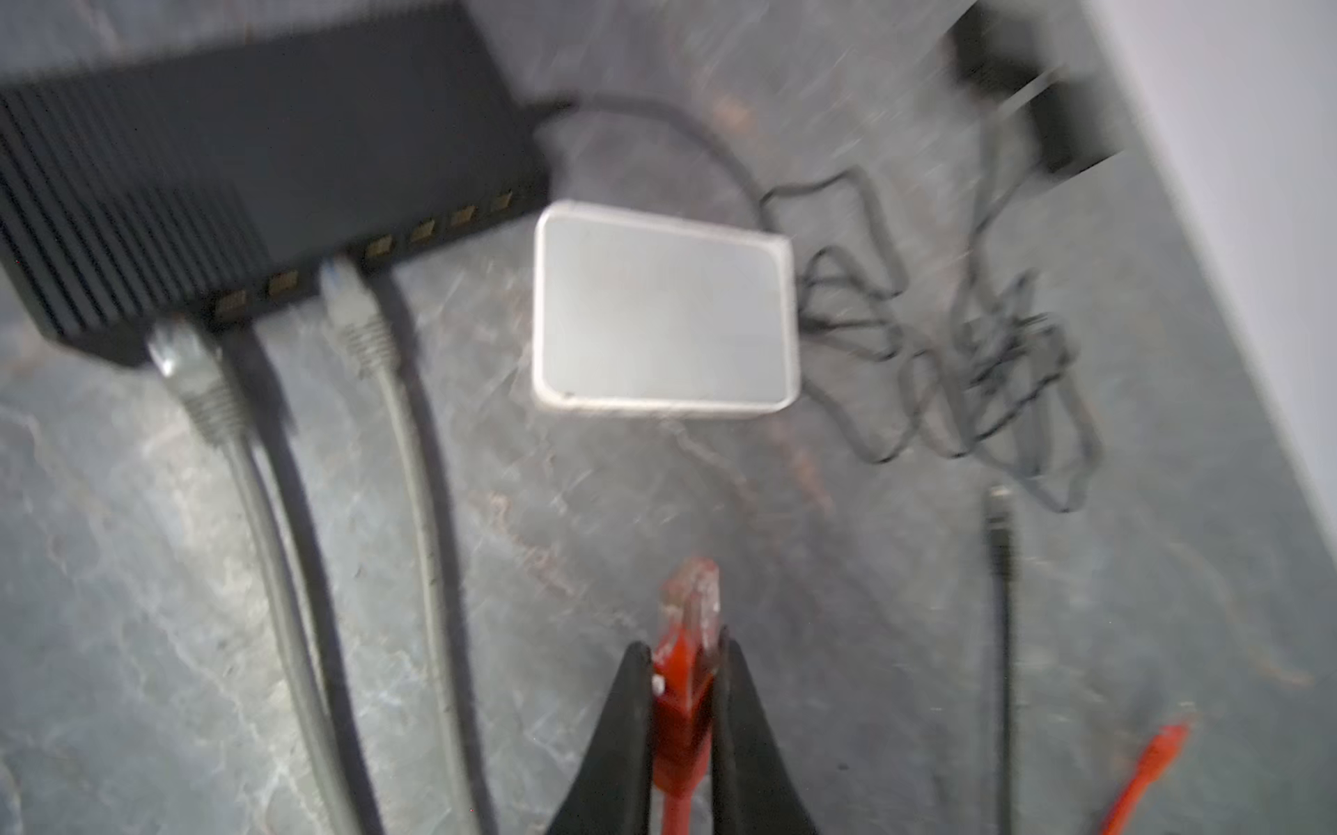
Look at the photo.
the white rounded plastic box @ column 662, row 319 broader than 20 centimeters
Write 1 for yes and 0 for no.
0
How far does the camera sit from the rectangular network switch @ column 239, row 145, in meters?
0.137 meters.
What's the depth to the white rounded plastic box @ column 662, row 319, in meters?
0.178 meters.
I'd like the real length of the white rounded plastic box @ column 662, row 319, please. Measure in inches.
4.2 inches.
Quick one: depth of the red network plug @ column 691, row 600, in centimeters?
8.8 centimeters.
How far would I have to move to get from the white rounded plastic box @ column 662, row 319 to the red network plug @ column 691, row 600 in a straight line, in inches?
4.4 inches.
